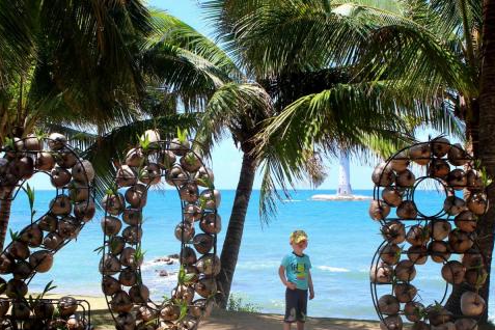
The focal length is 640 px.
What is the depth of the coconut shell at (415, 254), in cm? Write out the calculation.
Opposite edges: (406, 254), (427, 254)
Actual size ≈ 25.9 cm
Apparent size = 427 - 406 = 21 px
Depth = focal length · actual size / apparent size = 640 · 25.9 / 21 = 789.3 cm
